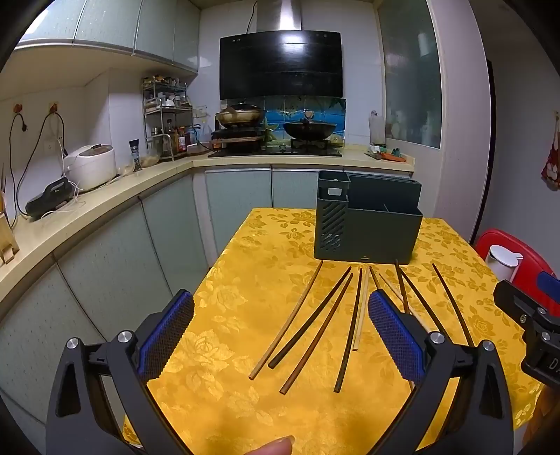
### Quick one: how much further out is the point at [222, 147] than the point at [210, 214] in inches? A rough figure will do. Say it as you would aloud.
Nine inches.

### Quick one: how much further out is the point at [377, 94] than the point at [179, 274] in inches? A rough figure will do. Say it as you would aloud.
Nine inches.

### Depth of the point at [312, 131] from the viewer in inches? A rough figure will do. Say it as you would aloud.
Forty-three inches.

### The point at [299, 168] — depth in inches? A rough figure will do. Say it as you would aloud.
Forty-one inches.

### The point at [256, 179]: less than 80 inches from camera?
Yes.

